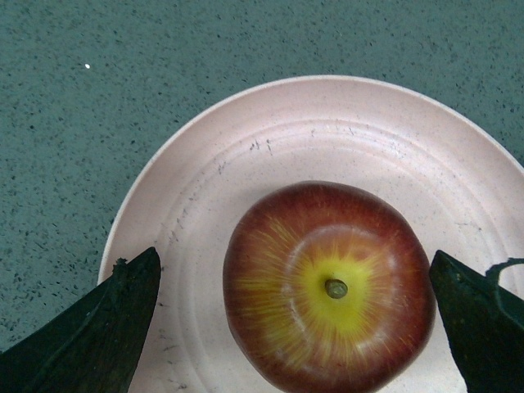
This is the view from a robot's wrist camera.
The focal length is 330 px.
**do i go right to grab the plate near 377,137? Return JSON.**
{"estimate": true}

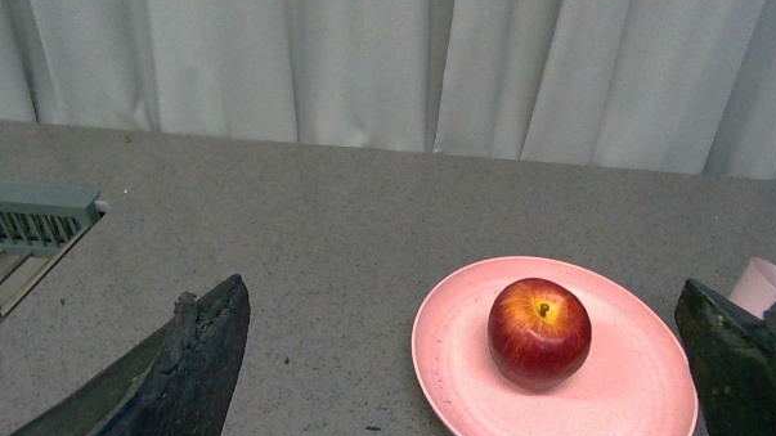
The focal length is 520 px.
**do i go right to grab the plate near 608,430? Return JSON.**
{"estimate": true}

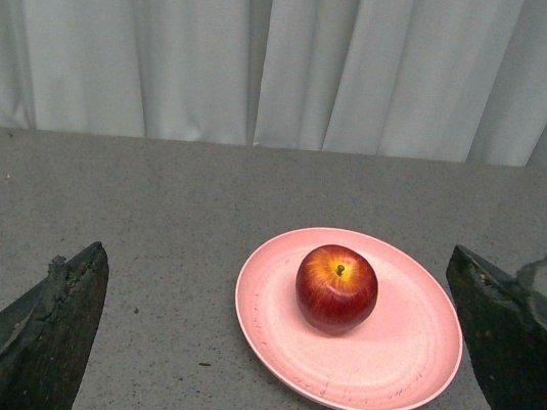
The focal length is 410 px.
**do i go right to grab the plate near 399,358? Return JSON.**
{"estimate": true}

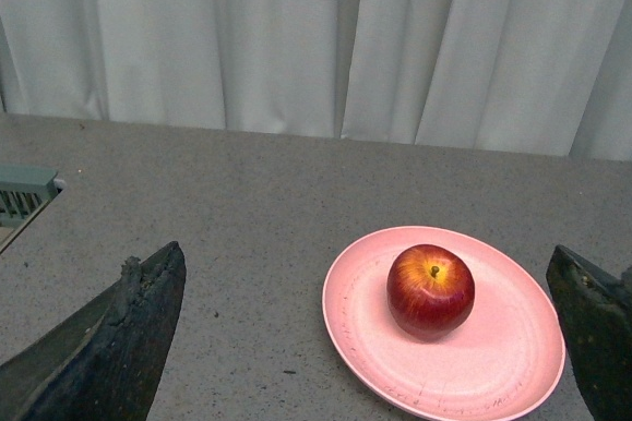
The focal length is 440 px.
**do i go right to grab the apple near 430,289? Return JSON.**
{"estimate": true}

